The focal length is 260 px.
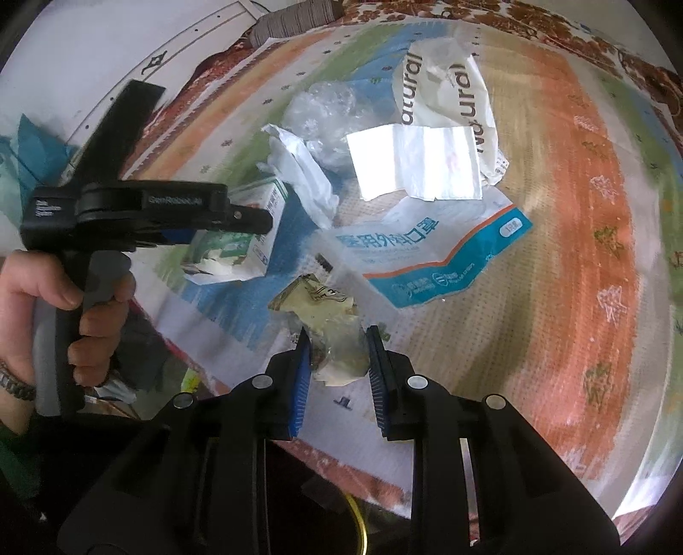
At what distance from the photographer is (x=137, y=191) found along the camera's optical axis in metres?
0.10

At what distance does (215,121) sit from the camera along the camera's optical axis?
439 mm

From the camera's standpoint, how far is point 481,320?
0.539ft

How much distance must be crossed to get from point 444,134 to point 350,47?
0.49 m

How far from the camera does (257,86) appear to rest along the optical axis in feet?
1.54

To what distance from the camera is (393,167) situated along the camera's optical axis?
21.0cm

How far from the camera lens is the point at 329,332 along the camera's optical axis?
11.3 cm

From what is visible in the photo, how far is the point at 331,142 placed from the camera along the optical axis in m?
0.22

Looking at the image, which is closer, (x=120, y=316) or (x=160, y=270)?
(x=120, y=316)

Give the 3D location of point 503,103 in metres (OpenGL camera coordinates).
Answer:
(0.221, 0.225, -0.247)

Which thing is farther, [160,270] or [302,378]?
[160,270]

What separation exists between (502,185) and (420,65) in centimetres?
13.2

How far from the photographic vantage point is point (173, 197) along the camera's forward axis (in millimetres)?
109

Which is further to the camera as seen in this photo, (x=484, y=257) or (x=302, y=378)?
(x=484, y=257)

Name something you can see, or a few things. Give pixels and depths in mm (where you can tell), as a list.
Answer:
- crumpled yellowish clear wrapper [325,308]
- white folded sheet [414,162]: 199 mm
- blue-and-white mask packet [427,256]: 191 mm

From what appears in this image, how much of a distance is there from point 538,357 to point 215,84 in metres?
0.97

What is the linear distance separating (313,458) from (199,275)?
0.17 m

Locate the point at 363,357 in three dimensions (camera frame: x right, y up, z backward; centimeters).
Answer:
(1.1, -3.9, -11.2)
